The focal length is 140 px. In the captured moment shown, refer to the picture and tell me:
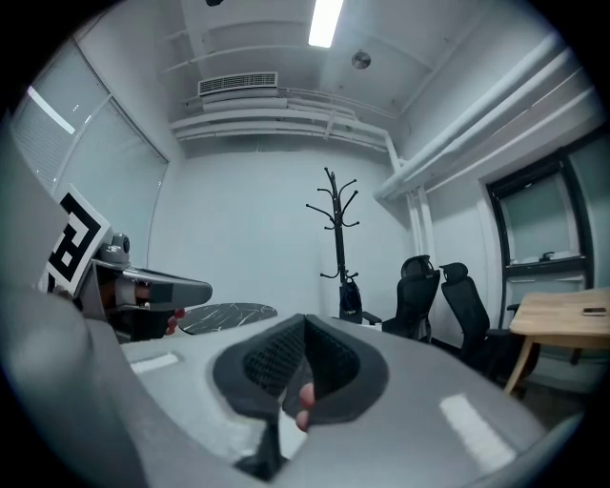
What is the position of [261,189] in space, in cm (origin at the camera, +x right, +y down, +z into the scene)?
(-53.7, -65.2, 163.4)

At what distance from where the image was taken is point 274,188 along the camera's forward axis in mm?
1662

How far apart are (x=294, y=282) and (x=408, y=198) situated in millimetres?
1780

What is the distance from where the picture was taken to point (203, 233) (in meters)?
1.448

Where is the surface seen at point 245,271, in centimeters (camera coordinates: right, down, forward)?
(-65.3, 30.0, 146.6)

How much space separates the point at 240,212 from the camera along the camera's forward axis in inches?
61.15

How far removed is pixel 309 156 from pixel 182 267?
7.003 feet

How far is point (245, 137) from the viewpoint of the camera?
1728 mm

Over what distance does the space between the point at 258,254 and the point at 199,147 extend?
6.138 feet

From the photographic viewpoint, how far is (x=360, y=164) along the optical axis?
193.3cm

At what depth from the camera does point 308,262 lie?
158.9 cm

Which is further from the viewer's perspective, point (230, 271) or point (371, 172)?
point (371, 172)

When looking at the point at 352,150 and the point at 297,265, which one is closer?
the point at 297,265

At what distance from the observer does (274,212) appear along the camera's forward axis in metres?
1.616

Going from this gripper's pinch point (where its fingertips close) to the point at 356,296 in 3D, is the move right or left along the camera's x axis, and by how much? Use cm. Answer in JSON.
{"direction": "right", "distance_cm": 30.9}

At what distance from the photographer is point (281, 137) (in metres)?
1.813

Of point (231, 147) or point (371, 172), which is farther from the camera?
point (371, 172)

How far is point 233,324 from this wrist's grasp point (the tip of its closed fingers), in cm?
101.8

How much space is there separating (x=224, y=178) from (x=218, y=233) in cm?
70.6

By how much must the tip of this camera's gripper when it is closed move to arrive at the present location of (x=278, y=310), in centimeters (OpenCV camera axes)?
(-28.9, 67.0, 135.2)

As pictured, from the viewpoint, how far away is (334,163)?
6.101 ft

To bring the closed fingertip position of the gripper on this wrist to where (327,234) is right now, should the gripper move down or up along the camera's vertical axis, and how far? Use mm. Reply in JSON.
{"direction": "up", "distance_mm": 151}

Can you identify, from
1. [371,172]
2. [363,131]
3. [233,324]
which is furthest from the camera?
[371,172]

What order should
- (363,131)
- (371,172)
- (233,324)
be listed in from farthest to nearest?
(371,172) > (363,131) > (233,324)

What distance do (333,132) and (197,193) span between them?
73.86 inches

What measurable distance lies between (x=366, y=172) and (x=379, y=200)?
46.3 cm

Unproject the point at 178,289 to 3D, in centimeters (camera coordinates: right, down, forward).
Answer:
(-12.3, 4.4, 10.8)
